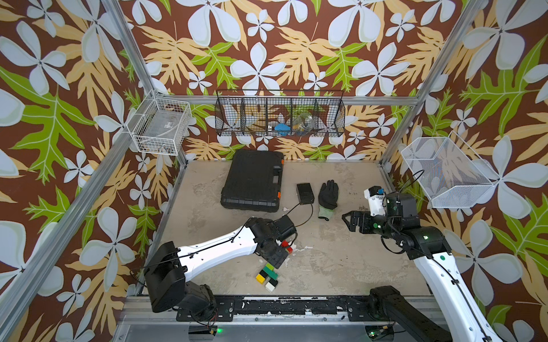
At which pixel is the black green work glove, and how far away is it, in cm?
(328, 196), 105.9 cm
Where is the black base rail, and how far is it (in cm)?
(197, 309), 61.6 cm
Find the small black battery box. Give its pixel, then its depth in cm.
(306, 196), 101.3 cm
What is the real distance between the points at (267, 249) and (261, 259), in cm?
33.0
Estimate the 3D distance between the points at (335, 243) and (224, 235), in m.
0.591
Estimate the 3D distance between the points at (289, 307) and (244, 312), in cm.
16.3
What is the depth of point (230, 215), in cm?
98.6
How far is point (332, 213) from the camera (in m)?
1.005
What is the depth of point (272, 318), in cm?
74.5
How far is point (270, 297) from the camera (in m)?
0.787
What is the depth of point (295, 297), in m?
0.787
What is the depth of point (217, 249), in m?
0.473
